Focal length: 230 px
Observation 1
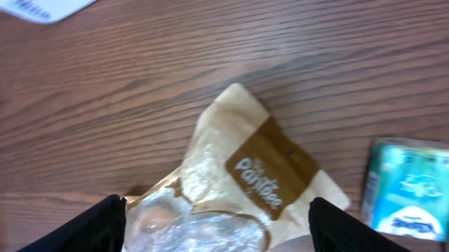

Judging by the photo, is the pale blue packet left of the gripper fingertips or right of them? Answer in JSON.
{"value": "right"}
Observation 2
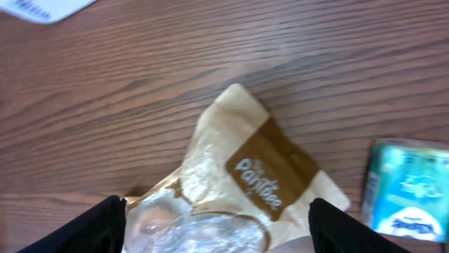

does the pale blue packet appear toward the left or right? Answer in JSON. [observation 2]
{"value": "right"}
